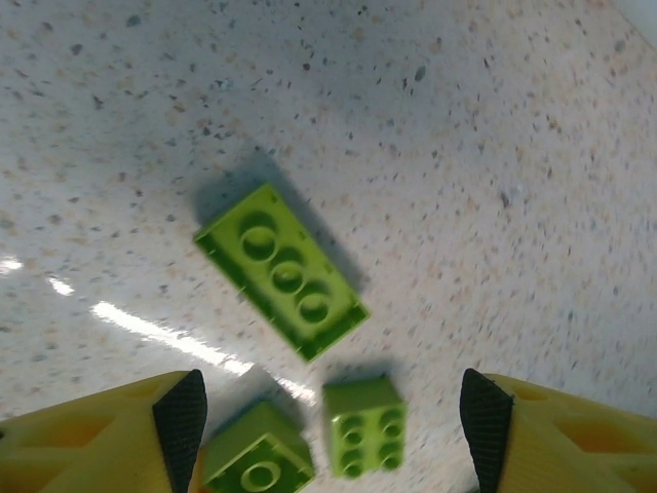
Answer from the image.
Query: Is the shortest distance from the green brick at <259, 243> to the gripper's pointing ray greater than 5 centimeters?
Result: No
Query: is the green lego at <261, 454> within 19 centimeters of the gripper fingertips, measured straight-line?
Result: Yes
